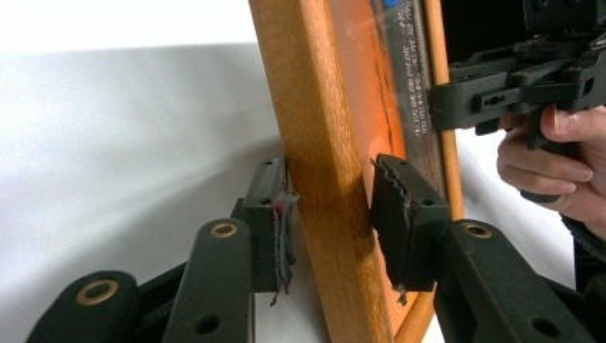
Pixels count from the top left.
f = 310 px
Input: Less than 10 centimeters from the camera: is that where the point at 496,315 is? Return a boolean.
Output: true
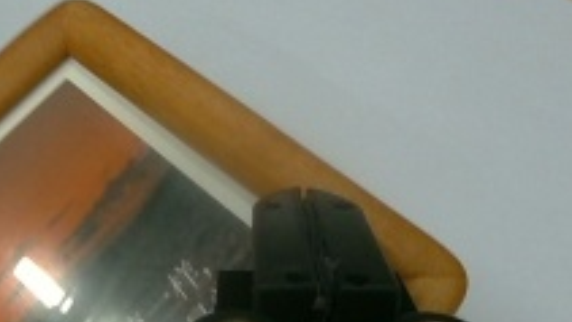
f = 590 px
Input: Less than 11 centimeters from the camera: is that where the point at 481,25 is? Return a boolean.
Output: false
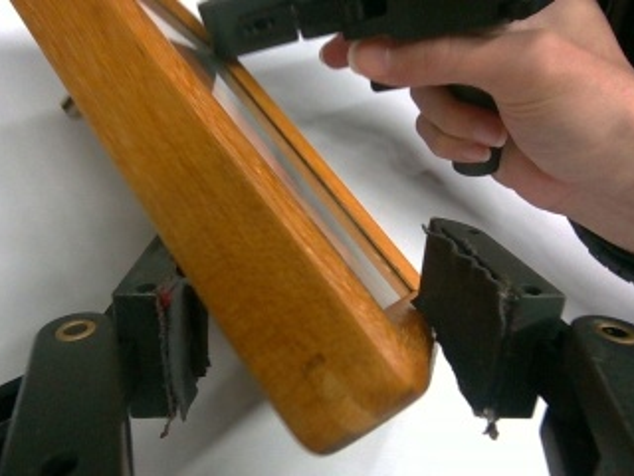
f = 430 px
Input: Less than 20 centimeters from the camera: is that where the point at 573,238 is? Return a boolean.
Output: false
